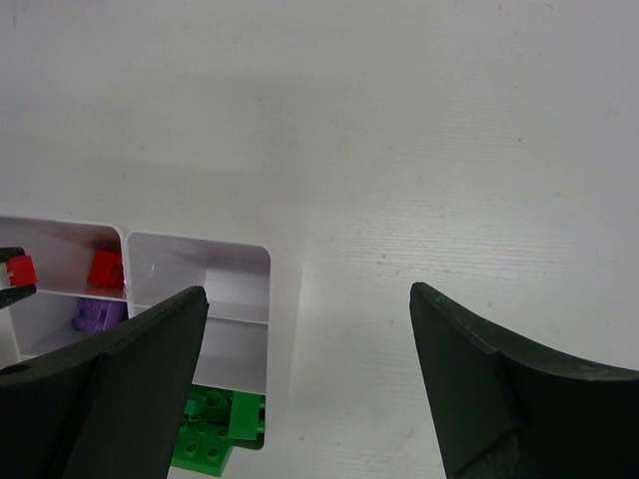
Depth of the point at 296,81 from the viewer? A rough figure will do.
39 cm
Q: distance between the point at 149,451 and the point at 402,16? A rough figure will do.
41 cm
distance from camera to the point at 219,409? A rough figure will do.
29 cm
Find the depth of the point at 388,165. A rough figure will do.
37 cm
